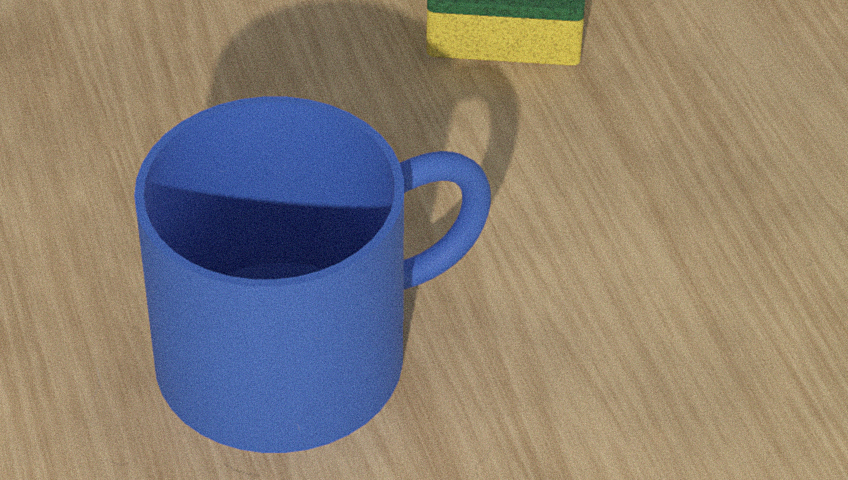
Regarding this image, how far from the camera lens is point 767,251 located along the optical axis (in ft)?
2.632

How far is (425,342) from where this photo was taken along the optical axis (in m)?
0.770

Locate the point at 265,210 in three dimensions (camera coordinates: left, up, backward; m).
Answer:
(0.055, 0.010, -0.770)

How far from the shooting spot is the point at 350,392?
2.383ft

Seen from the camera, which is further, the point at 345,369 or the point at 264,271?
the point at 264,271

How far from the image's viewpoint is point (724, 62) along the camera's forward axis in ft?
2.865

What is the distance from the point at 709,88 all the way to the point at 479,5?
0.096 metres

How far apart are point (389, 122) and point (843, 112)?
17.6 centimetres

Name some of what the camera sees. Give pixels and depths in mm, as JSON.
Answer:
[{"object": "mug", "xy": [281, 223], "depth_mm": 775}]

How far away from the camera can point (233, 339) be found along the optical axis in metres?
0.696

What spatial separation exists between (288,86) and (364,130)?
0.142m

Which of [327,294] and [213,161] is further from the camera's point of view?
[213,161]

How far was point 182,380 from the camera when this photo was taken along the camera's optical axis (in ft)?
2.384

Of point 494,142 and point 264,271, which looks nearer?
point 264,271

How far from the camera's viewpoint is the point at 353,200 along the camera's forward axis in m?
0.754

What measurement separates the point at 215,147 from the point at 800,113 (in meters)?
0.244

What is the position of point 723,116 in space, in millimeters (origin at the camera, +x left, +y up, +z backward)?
(-116, 48, -852)

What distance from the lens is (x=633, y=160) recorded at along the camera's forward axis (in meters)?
0.834
